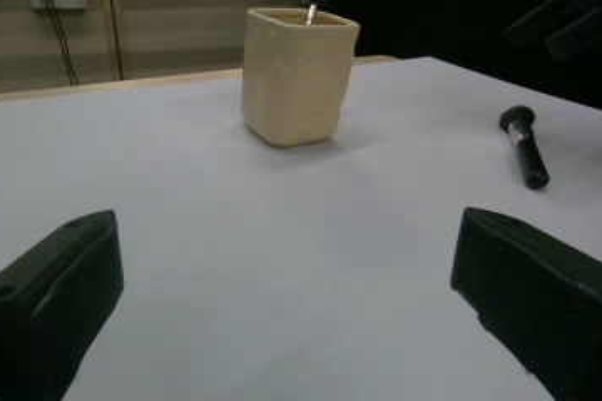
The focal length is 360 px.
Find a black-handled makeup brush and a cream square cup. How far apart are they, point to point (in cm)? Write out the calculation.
Black-handled makeup brush: at (517, 119), depth ≈ 40.8 cm
Cream square cup: at (298, 54), depth ≈ 28.9 cm
Difference across the image ≈ 26.5 cm
Depth difference = 40.8 - 28.9 = 11.9 cm
Total distance = √(difference across the image² + depth difference²) = √(26.5² + 11.9²) = 29.0 cm
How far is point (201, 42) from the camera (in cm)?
158.5
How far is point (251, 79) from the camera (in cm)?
33.3
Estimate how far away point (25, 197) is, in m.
0.256
